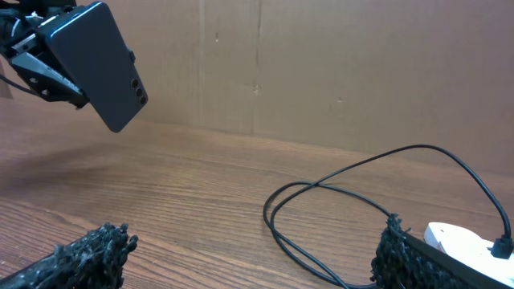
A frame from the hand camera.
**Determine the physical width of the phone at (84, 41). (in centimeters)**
7.7 cm

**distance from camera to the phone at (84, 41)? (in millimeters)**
270 mm

